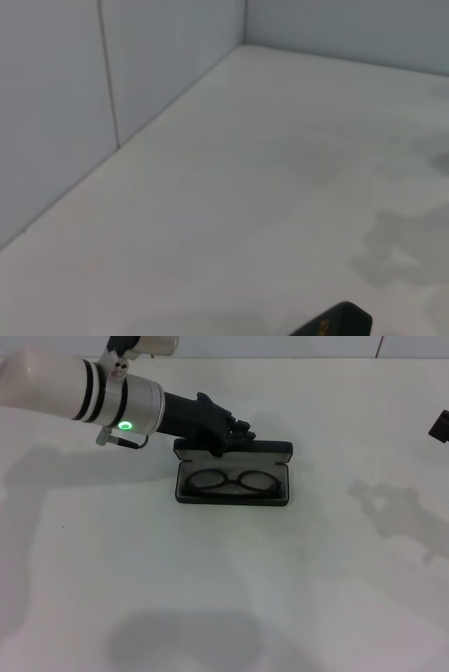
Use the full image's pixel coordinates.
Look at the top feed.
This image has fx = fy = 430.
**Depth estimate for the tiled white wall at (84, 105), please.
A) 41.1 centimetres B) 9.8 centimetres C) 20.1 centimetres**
A)

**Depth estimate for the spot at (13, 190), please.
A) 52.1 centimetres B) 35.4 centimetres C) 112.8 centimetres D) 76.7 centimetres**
B)

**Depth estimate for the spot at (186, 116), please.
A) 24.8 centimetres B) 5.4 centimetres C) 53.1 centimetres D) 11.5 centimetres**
C)

